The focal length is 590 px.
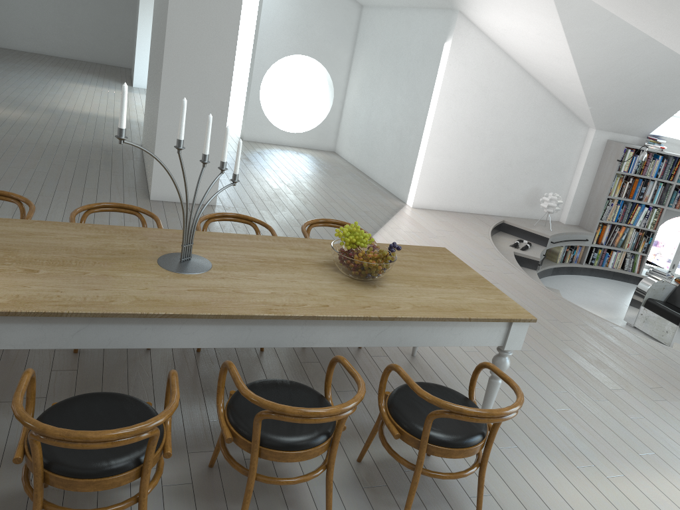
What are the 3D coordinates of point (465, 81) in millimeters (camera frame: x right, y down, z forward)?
(1652, -2058, 7767)

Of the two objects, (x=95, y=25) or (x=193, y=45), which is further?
(x=95, y=25)

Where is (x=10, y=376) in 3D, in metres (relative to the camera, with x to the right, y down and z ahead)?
(-1.73, 0.73, 3.09)

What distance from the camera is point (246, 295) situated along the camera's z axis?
2.72 metres

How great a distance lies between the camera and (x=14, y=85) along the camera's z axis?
11.2 meters

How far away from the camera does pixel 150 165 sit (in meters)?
6.61

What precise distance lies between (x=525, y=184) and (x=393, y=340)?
21.1ft

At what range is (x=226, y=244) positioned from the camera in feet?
10.7

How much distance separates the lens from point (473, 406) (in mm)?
2765

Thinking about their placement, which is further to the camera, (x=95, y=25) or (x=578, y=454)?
(x=95, y=25)

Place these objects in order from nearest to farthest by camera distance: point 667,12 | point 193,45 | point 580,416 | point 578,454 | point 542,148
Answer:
point 578,454 < point 580,416 < point 667,12 < point 193,45 < point 542,148

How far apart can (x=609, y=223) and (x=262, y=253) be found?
285 inches

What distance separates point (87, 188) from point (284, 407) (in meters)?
4.97

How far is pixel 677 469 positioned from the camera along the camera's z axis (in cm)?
346

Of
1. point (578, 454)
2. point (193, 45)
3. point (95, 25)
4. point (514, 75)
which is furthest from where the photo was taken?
point (95, 25)

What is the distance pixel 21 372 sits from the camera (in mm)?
3147

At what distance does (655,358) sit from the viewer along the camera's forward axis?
16.1ft

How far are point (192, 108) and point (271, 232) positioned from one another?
278 centimetres

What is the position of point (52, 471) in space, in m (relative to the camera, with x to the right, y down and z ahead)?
(-0.96, 0.78, 1.96)

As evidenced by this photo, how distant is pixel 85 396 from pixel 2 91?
10.0 meters

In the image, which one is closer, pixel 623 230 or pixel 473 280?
pixel 473 280

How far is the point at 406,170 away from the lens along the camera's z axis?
840cm

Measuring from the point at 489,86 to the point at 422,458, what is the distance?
6400 mm
